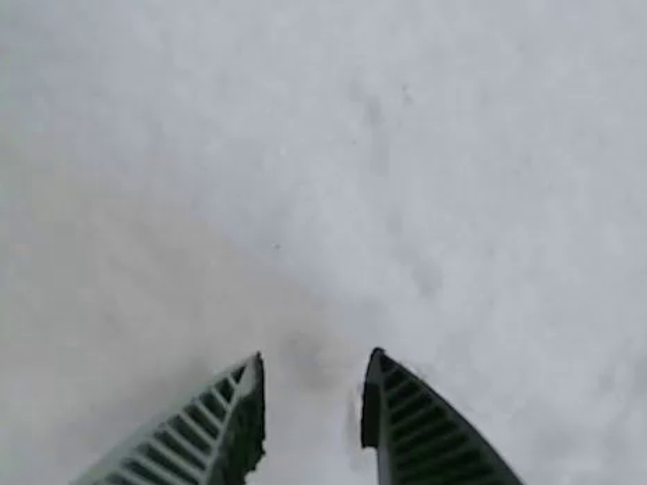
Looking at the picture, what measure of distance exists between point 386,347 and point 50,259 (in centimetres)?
7.5

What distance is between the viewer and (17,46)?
0.436ft

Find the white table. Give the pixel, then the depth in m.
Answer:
(273,99), 0.133 m

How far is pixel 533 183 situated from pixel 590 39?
3.1 cm

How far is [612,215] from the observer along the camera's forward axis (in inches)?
5.26

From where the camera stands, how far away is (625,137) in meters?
0.13

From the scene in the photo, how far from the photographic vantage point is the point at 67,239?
134 millimetres

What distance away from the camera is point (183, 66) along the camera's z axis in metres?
0.13

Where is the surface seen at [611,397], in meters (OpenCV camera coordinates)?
(0.061, 0.033, 0.135)

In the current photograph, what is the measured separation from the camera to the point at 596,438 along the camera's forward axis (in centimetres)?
13.5

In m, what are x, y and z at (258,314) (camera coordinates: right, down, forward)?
(-0.014, 0.015, 0.134)

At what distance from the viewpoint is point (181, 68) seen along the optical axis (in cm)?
13.3

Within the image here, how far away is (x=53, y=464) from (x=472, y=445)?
0.09 m

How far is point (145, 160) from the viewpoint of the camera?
5.26 inches
